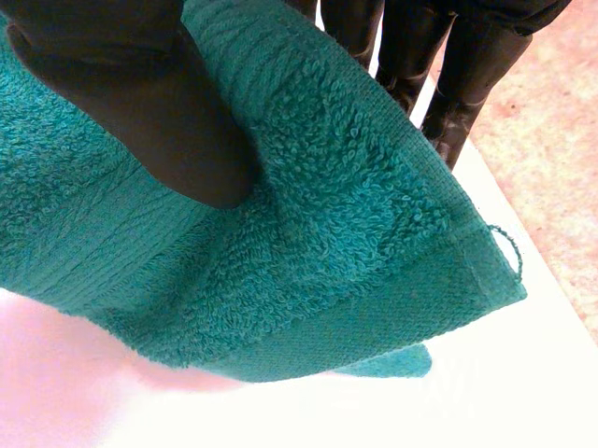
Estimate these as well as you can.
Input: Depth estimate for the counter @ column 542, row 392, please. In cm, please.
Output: around 40.7 centimeters
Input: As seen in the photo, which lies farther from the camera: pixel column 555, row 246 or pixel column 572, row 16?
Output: pixel column 555, row 246
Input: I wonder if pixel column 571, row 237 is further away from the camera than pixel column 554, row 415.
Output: yes
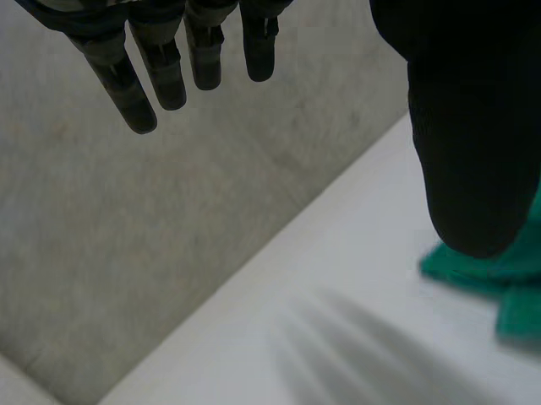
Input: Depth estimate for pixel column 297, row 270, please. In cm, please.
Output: around 48.3 centimeters
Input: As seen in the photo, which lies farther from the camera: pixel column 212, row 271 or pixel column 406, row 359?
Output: pixel column 212, row 271
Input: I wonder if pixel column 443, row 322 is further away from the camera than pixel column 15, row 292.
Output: no
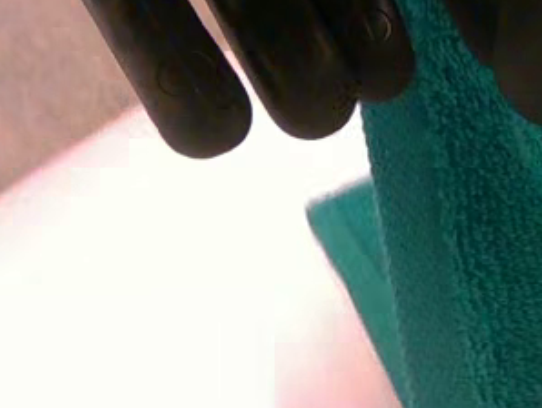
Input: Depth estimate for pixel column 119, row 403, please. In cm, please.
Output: around 37.4 centimeters
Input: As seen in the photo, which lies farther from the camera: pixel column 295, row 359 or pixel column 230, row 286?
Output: pixel column 230, row 286
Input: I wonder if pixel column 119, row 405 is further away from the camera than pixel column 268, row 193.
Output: no
